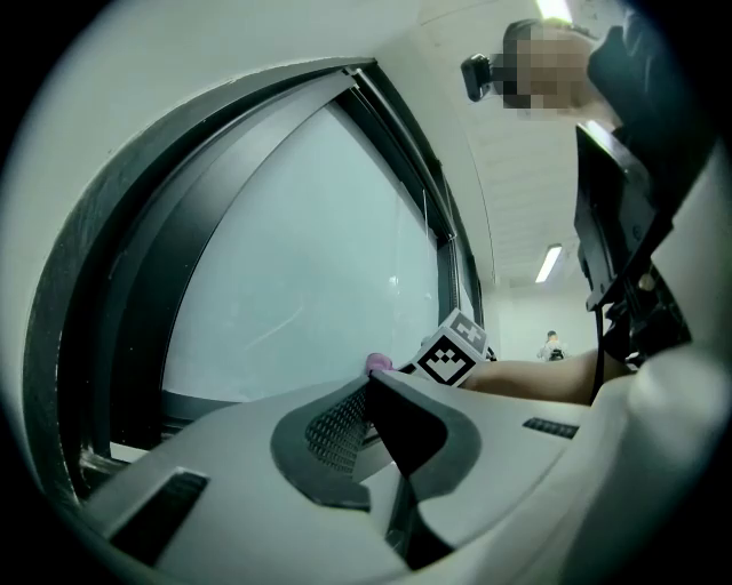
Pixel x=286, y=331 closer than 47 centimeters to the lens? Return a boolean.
true
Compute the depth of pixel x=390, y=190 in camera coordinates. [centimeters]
52.9
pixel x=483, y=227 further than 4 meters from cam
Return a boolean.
false
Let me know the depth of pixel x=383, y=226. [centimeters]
45.7
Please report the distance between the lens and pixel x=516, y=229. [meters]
1.820
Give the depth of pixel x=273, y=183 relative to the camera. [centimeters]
21.8
